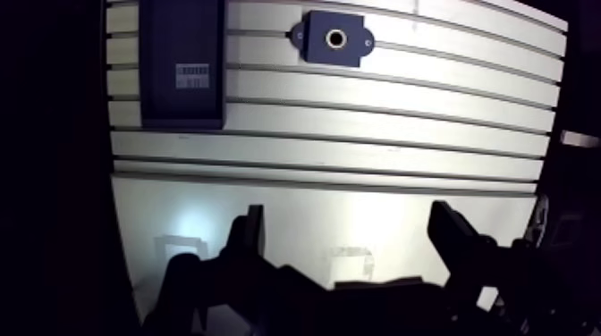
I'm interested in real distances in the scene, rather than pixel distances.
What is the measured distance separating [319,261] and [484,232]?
12.85 inches

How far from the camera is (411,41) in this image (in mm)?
463

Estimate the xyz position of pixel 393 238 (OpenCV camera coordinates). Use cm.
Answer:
(18.6, 11.8, 58.0)

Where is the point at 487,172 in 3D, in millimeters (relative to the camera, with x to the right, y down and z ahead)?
(362, 1, 545)

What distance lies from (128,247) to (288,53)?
1.441 feet

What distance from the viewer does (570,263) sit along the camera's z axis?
74.77 inches

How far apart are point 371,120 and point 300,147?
116 mm

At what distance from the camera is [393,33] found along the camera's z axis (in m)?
0.46

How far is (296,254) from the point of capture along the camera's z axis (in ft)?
1.93

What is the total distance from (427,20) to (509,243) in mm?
472

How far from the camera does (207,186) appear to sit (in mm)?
533

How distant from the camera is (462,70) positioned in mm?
478

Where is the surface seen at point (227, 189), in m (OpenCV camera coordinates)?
(-0.094, 0.029, 0.537)

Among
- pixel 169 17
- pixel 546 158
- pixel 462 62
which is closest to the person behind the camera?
pixel 169 17

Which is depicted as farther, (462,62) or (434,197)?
(434,197)

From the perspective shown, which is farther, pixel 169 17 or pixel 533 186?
pixel 533 186

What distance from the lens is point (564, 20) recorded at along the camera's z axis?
0.44m

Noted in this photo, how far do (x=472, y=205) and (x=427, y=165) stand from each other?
126 millimetres

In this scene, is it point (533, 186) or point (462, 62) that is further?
point (533, 186)

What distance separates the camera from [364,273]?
0.60 m

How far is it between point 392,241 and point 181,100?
1.394 ft

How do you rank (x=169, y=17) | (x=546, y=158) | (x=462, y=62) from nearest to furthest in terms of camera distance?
(x=169, y=17)
(x=462, y=62)
(x=546, y=158)

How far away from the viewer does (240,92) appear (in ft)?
1.61
